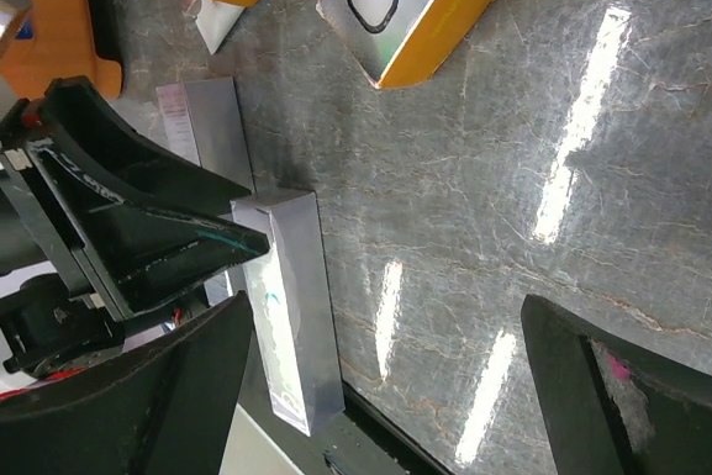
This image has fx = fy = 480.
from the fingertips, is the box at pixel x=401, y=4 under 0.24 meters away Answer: Yep
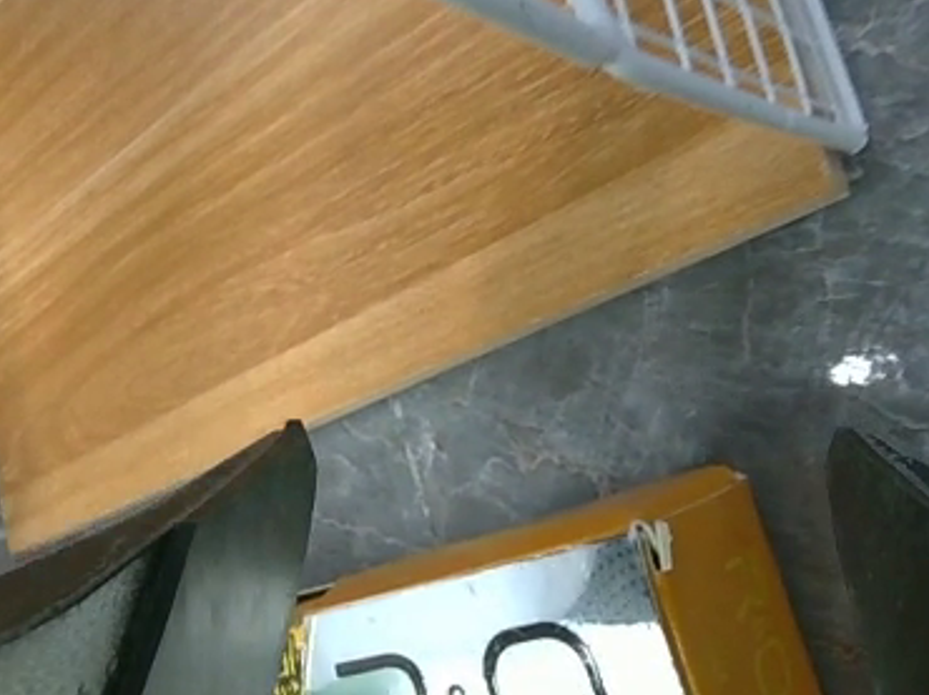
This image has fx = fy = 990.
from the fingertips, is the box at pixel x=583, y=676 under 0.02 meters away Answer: Nope
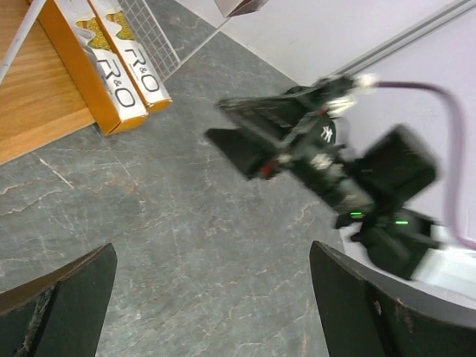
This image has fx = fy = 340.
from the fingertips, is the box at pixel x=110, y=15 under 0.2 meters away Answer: Nope
